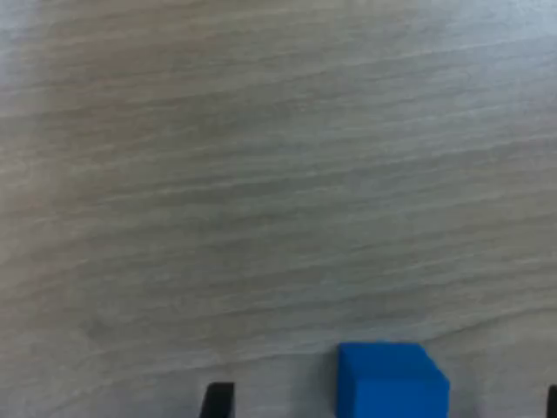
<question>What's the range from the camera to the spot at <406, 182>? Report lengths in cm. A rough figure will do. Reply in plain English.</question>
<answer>From where the picture was taken, the spot at <406, 182> is about 16cm away.</answer>
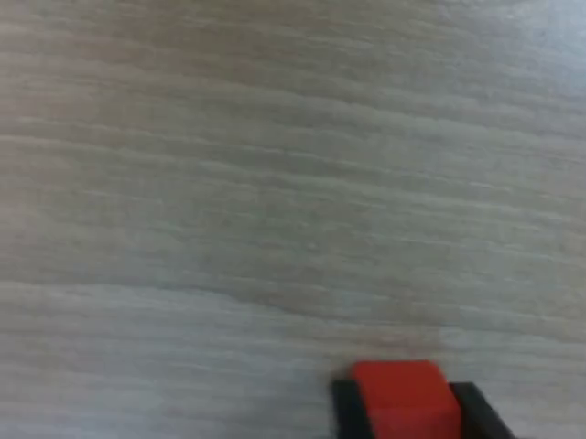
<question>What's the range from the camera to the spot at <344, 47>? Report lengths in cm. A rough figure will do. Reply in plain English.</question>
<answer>From where the picture was taken, the spot at <344, 47> is about 15cm away.</answer>
